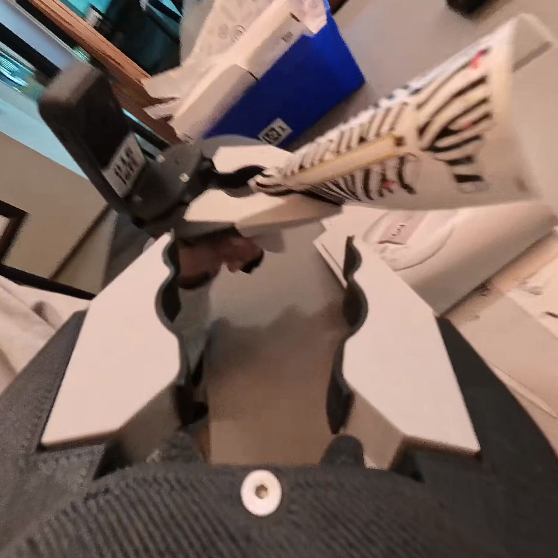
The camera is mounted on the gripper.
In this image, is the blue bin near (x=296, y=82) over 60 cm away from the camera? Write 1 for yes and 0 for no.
0
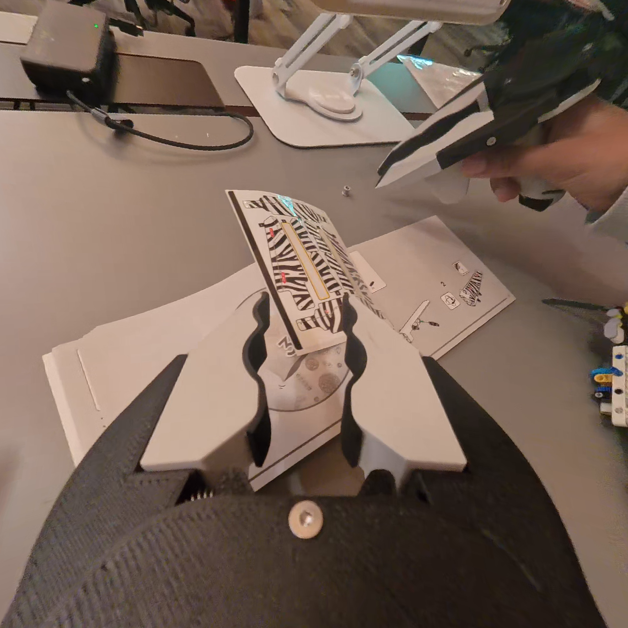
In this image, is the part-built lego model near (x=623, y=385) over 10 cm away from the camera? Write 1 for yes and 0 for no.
1
